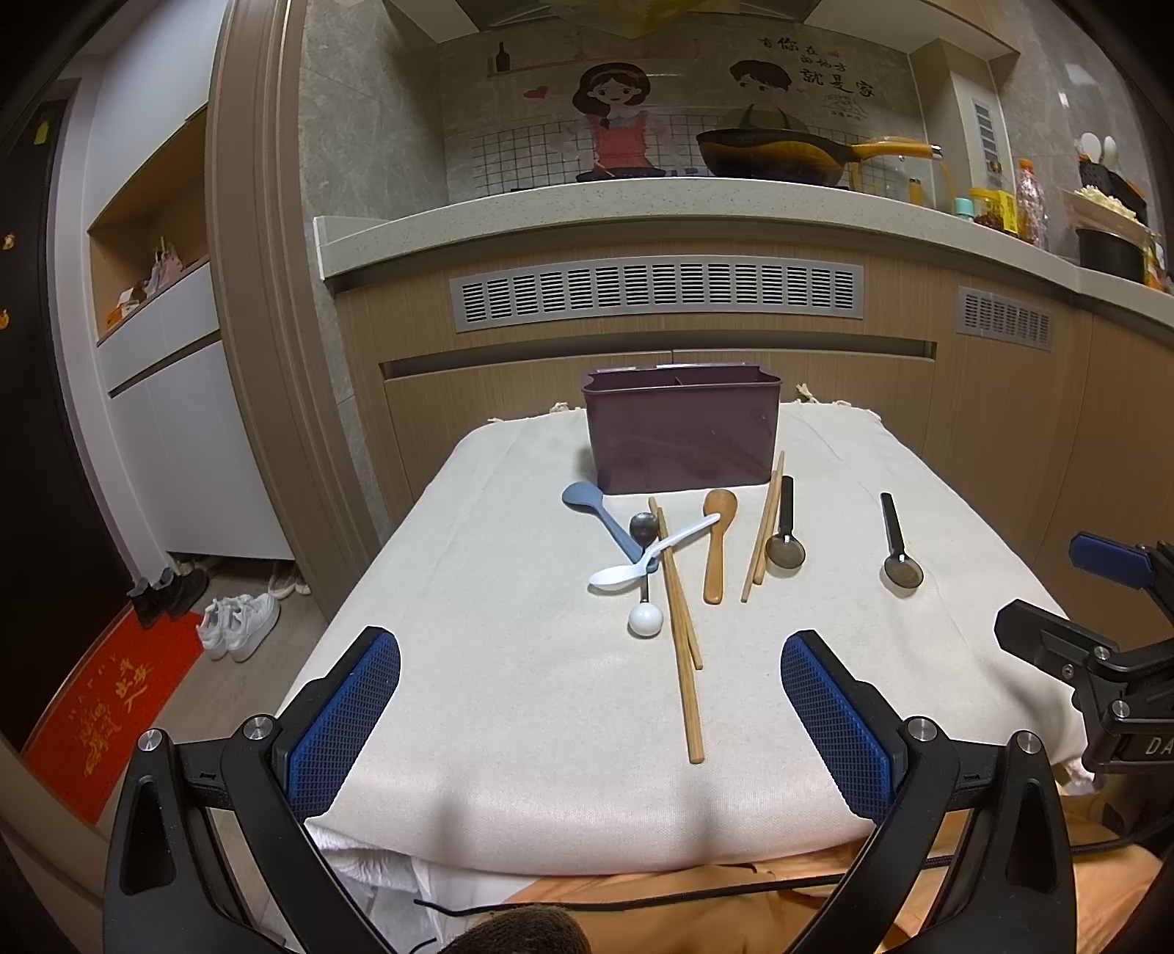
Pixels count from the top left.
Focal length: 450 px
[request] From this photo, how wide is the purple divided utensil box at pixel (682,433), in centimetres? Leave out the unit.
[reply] 17.6
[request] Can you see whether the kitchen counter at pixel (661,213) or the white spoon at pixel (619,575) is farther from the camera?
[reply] kitchen counter
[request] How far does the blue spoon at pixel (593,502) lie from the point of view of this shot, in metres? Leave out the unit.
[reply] 0.413
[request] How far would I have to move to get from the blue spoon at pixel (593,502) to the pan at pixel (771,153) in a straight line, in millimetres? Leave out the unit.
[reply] 697
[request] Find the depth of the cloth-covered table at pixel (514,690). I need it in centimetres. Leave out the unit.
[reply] 24.3
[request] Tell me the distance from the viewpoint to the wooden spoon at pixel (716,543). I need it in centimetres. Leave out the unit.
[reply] 34.3
